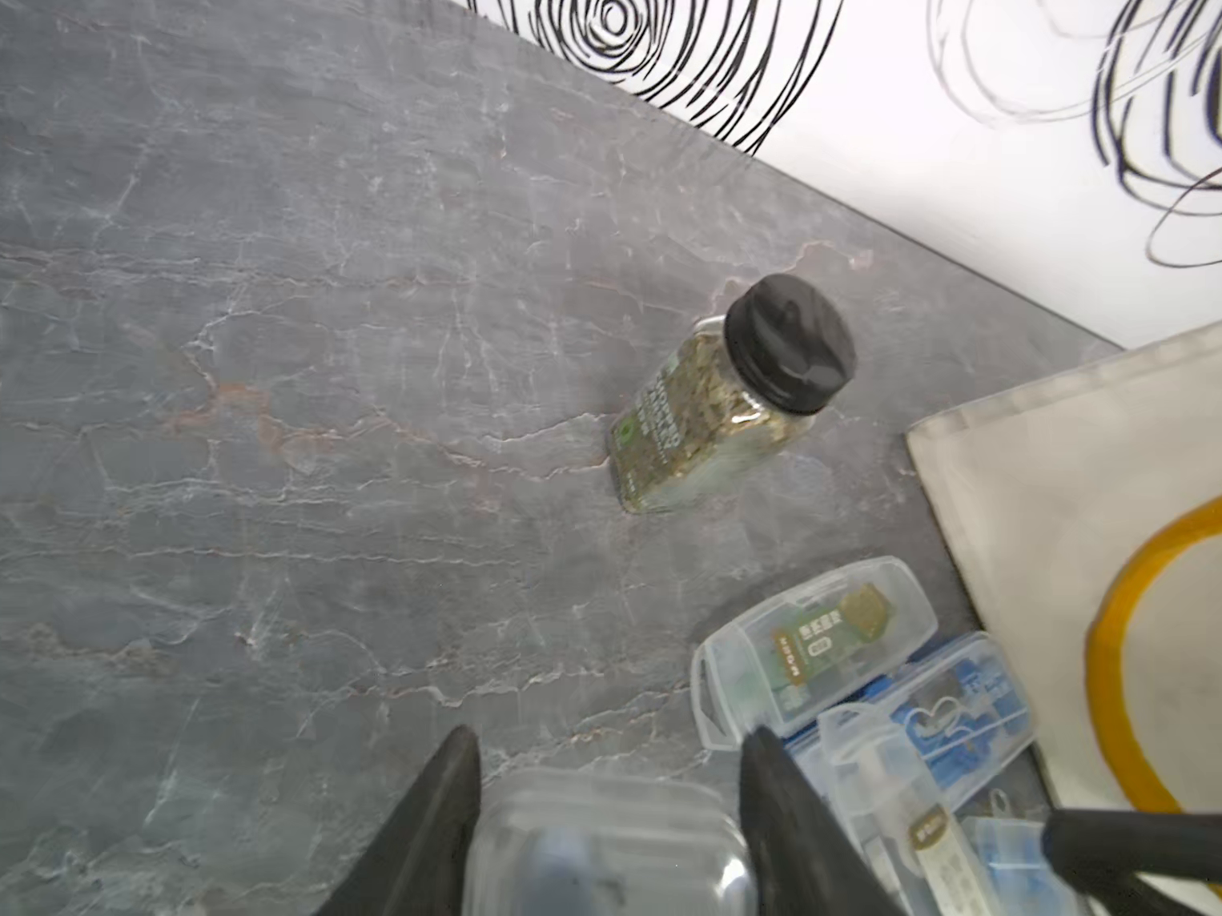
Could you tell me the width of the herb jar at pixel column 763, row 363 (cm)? 4.8 cm
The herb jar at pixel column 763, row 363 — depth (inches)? 6.2 in
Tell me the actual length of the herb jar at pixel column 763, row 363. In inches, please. 4.2 in
